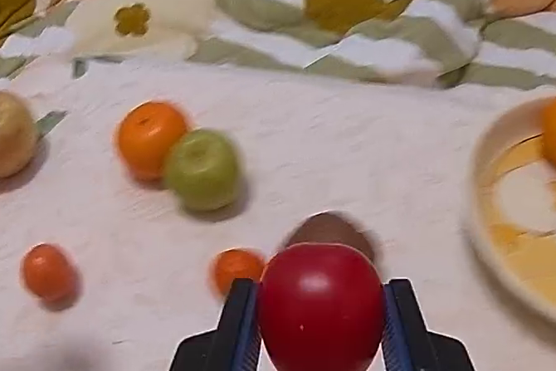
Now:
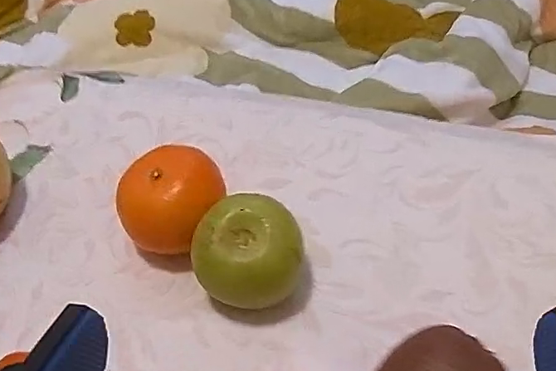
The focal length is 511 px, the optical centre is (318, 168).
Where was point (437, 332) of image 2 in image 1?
[327, 218]
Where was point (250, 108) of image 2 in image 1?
[219, 77]
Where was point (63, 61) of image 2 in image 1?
[71, 50]
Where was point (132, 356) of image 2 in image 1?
[124, 250]
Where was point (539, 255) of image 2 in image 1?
[426, 175]
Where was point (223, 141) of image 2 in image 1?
[196, 101]
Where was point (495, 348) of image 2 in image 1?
[383, 237]
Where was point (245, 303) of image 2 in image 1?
[202, 205]
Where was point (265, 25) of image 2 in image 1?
[246, 13]
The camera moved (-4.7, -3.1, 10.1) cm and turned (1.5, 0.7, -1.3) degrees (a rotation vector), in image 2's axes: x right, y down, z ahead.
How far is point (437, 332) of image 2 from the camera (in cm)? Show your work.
Match in image 1: (327, 218)
Lens distortion: too large to triangulate
Estimated depth ≈ 19.4 cm
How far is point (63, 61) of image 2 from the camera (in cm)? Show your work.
Match in image 1: (71, 50)
Lens distortion: too large to triangulate
Estimated depth ≈ 68.6 cm
